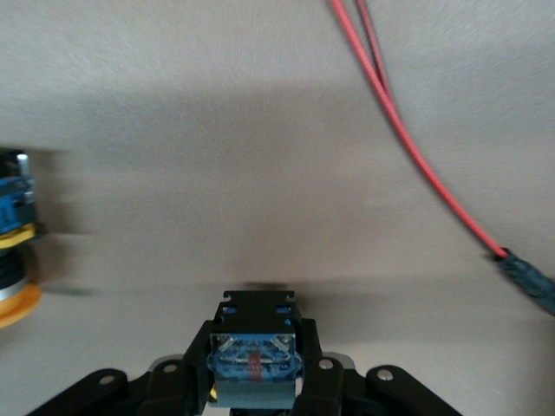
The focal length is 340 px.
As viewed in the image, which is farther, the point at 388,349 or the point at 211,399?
the point at 388,349

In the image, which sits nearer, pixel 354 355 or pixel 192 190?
pixel 192 190

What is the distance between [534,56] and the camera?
0.377 feet

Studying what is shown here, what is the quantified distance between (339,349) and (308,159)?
0.324ft

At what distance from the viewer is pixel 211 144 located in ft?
0.45

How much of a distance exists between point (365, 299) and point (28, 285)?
16.3cm

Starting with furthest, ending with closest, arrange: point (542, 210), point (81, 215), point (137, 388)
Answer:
point (81, 215) → point (542, 210) → point (137, 388)

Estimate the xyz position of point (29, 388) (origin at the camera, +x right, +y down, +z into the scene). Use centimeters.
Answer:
(-15.3, 10.8, 20.5)

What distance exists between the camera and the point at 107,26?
0.411ft

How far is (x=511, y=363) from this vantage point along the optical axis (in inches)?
6.36

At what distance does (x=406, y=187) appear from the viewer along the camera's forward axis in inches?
5.35

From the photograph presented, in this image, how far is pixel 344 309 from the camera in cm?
16.0

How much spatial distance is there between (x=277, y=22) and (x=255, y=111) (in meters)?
0.03

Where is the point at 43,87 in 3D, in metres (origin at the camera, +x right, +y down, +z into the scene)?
(-0.097, -0.051, 0.136)

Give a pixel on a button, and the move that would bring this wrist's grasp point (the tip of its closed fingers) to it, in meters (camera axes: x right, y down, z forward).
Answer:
(255,362), offset (0.001, -0.004, -0.035)

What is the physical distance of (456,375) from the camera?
16.8 cm

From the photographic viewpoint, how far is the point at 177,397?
0.307 ft

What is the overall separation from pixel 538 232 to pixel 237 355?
5.18 inches
